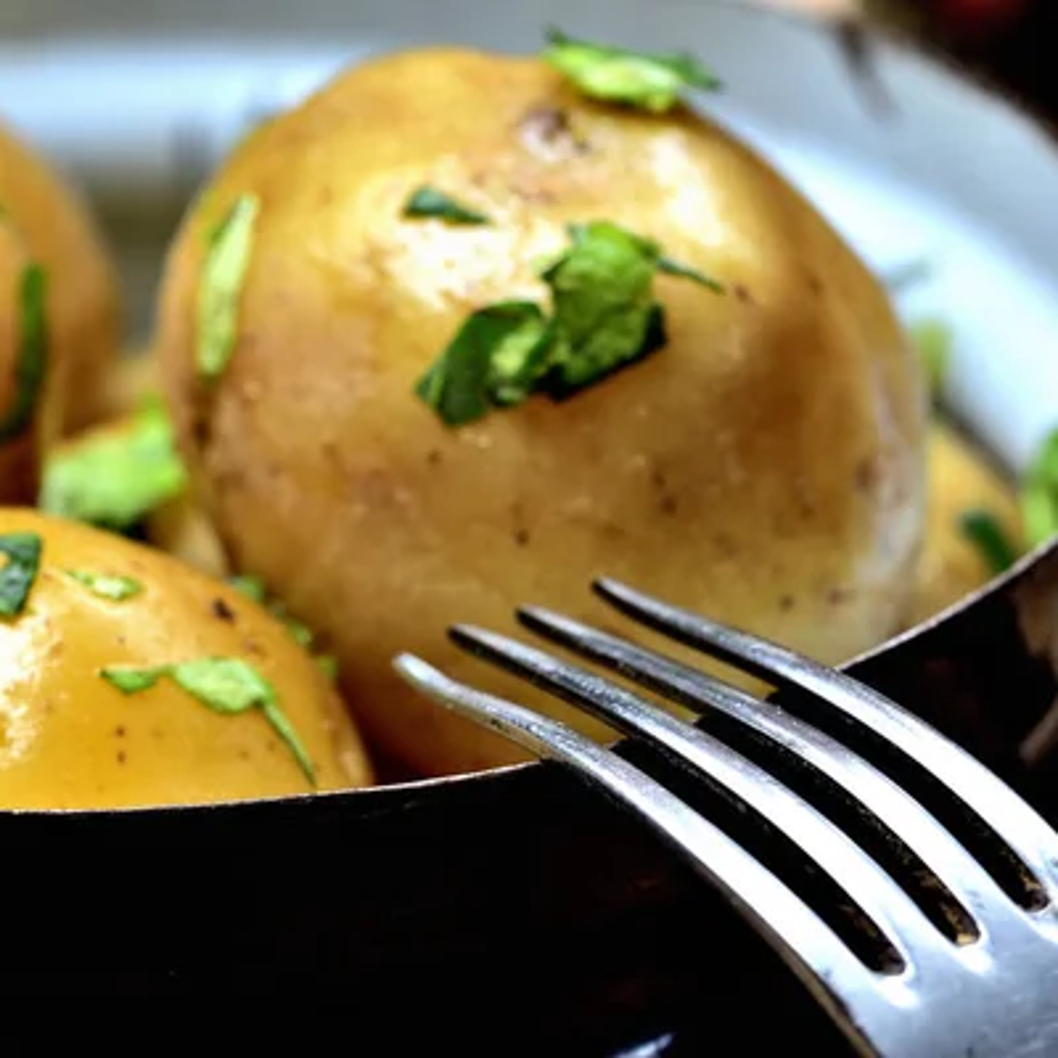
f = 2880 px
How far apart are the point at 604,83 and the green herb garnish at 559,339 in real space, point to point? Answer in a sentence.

That's roughly 2.6 centimetres.

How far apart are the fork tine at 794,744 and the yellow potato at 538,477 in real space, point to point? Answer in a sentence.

That's roughly 3.4 centimetres.

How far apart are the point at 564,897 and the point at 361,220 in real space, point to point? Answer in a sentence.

That's roughly 5.4 centimetres.

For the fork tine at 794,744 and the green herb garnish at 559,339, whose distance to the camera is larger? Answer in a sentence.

The green herb garnish is deeper.

